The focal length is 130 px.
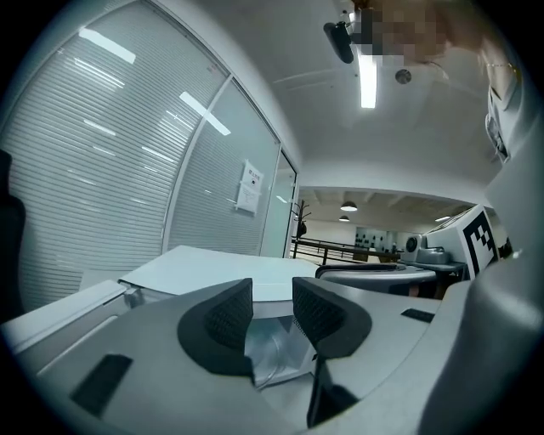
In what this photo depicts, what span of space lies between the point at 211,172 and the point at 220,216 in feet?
1.096

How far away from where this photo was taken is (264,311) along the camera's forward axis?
154 mm

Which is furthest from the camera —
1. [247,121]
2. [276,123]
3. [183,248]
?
[276,123]

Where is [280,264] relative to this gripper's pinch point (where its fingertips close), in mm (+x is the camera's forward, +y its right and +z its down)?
(255, 14, 91)

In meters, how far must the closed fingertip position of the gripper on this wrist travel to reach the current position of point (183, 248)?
0.339

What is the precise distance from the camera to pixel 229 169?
3.231ft

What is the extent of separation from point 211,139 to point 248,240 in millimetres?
957

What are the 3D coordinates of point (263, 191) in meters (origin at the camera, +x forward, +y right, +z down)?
(1.454, -0.109, -0.280)

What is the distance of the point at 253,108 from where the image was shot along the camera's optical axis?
113.1cm

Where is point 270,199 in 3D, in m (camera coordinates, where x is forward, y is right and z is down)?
(1.578, -0.034, -0.208)

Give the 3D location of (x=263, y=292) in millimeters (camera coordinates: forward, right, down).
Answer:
(175, -16, 115)

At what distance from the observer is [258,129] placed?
125.0cm

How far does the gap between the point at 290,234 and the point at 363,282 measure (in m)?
2.249

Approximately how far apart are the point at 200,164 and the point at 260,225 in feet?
2.950

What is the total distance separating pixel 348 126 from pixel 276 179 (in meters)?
1.926

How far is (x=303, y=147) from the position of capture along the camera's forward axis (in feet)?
8.386

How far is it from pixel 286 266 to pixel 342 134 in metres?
3.029

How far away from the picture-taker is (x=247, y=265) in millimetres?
305

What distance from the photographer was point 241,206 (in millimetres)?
1152

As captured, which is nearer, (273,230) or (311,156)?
(273,230)

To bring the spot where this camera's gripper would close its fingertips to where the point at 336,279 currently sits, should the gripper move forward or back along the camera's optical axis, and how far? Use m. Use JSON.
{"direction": "back", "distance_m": 0.019}

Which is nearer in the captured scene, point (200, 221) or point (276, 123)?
point (200, 221)

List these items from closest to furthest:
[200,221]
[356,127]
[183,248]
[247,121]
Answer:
1. [183,248]
2. [200,221]
3. [247,121]
4. [356,127]

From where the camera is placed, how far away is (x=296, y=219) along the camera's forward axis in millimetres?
2379

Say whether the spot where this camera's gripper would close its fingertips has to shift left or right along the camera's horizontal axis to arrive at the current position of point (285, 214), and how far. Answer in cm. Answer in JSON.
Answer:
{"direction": "right", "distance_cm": 18.9}

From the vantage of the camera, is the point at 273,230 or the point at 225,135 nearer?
the point at 225,135

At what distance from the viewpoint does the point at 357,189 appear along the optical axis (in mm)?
2018
